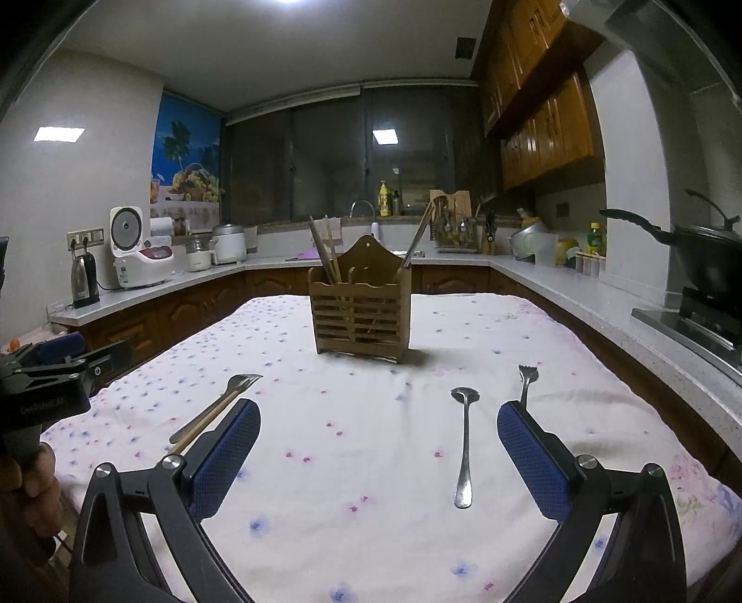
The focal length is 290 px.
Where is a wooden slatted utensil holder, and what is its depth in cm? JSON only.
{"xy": [361, 315], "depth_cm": 41.8}
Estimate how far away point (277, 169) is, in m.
2.10
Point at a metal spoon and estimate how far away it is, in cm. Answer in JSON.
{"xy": [467, 396], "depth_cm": 31.6}
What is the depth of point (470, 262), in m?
1.40
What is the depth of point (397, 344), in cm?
41.5
